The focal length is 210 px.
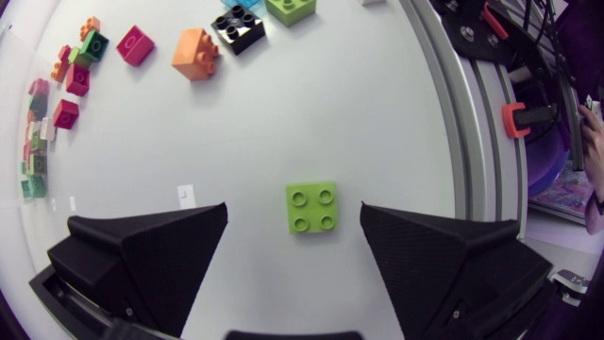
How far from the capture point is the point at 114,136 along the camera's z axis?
0.513 ft

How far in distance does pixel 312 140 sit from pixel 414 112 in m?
0.09

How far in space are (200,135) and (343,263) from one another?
0.479 ft

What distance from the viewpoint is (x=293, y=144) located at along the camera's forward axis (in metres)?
0.15

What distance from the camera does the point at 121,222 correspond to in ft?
0.16

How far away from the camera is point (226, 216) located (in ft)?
0.34

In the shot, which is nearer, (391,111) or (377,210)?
(377,210)

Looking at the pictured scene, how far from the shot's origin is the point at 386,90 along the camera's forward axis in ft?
0.50

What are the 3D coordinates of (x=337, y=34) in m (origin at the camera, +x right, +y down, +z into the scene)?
(0.037, -0.100, 0.156)

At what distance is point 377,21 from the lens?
0.511 ft

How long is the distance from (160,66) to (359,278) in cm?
25.0

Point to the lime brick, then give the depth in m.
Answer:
(311, 208), 0.128 m

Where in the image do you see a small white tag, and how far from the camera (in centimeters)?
(185,196), 15.0 centimeters

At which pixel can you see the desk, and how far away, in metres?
(378, 112), 0.150 metres

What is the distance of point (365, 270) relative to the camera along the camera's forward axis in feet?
0.47

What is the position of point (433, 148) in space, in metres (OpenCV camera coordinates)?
(0.114, -0.004, 0.147)

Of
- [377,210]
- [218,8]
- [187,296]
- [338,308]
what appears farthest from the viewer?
[218,8]

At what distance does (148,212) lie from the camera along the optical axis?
0.493 feet

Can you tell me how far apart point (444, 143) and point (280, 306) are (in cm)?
19.1

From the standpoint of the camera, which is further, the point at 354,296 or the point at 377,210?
the point at 354,296
